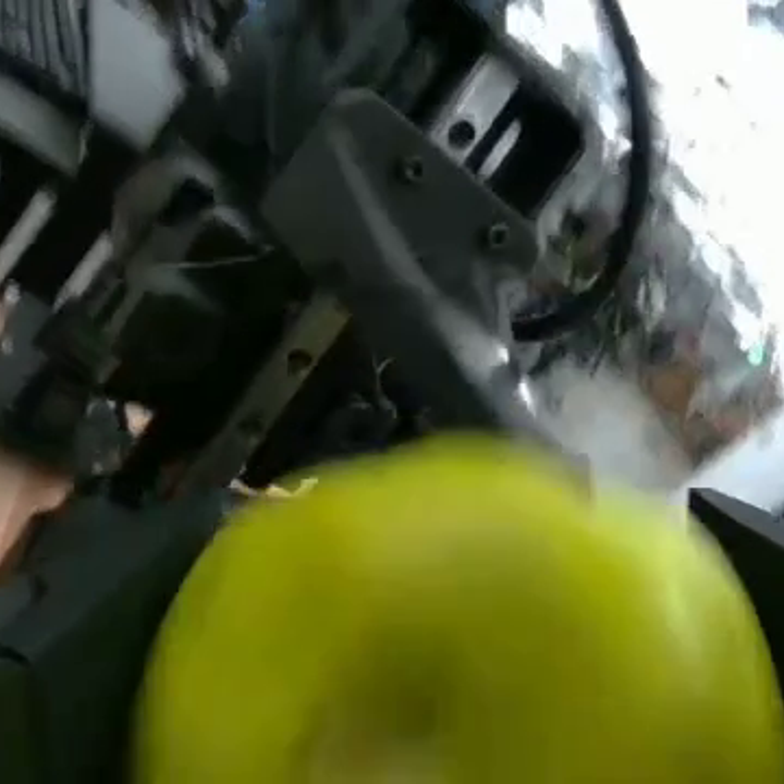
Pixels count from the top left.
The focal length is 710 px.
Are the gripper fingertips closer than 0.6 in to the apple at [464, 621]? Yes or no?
no

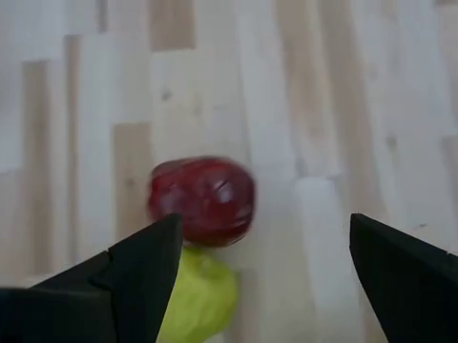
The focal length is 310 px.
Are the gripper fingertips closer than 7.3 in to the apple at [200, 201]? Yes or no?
yes

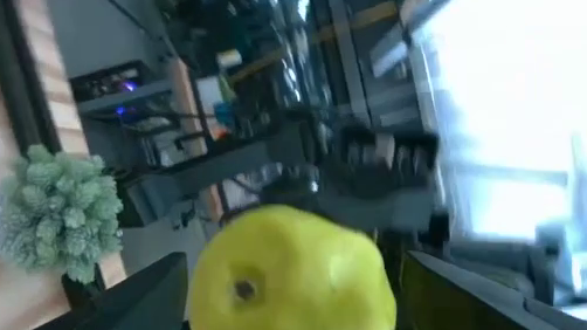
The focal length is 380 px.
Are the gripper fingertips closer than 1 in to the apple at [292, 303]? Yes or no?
yes

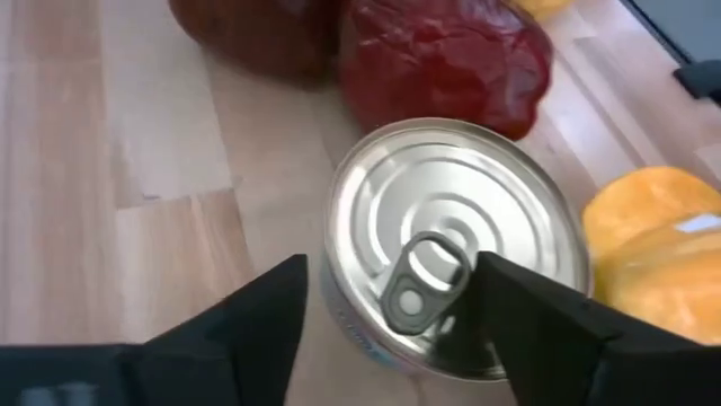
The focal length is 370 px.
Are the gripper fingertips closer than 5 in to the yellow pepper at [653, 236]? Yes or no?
yes

